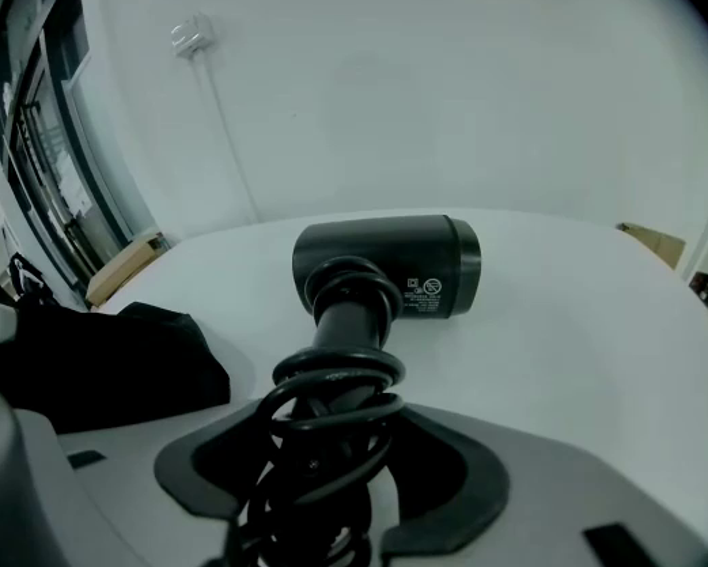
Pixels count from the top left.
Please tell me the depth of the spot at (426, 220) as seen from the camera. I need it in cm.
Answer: 13.7
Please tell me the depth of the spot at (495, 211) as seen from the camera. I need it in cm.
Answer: 33.8
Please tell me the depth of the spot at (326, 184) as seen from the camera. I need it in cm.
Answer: 43.8
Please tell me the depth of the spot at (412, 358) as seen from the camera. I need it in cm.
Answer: 13.9
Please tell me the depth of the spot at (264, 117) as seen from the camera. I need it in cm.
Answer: 35.3
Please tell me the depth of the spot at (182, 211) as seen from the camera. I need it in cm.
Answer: 48.8
